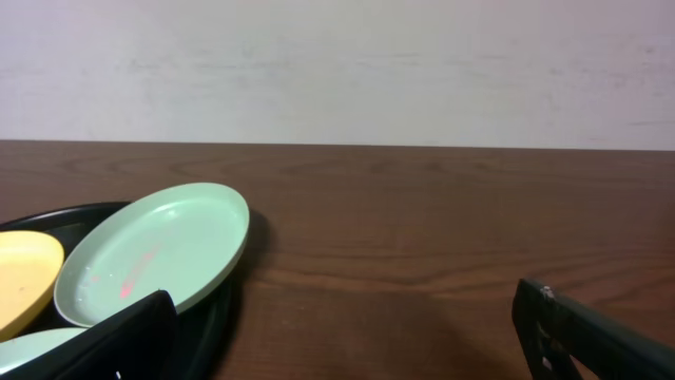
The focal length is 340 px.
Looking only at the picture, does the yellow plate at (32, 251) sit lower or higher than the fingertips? higher
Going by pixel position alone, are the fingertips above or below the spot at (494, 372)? above
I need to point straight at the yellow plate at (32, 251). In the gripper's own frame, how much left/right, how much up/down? 323 mm left, then 139 mm down
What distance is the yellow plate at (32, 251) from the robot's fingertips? 418 mm
